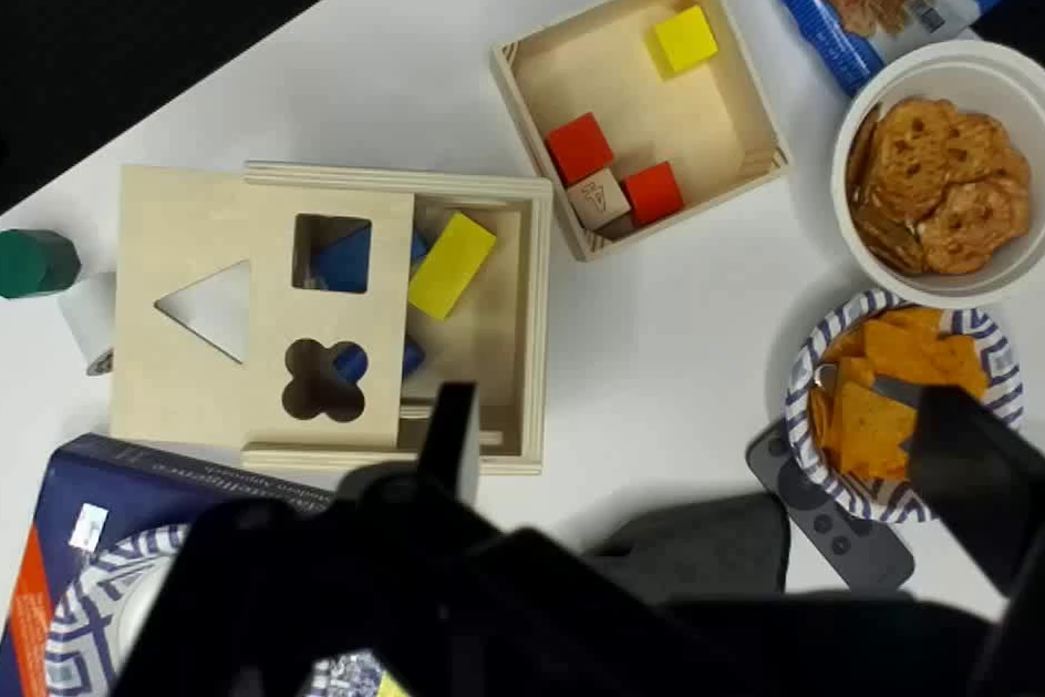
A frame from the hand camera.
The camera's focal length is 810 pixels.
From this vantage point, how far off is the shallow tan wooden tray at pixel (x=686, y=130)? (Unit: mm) about 516 millimeters
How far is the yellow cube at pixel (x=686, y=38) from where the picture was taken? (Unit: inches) about 19.4 inches
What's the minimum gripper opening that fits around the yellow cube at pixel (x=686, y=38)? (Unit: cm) about 4.0 centimeters
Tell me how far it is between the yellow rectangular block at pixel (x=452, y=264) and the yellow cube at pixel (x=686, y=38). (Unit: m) about 0.197 meters
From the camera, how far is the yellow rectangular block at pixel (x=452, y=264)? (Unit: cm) about 47.3 centimeters
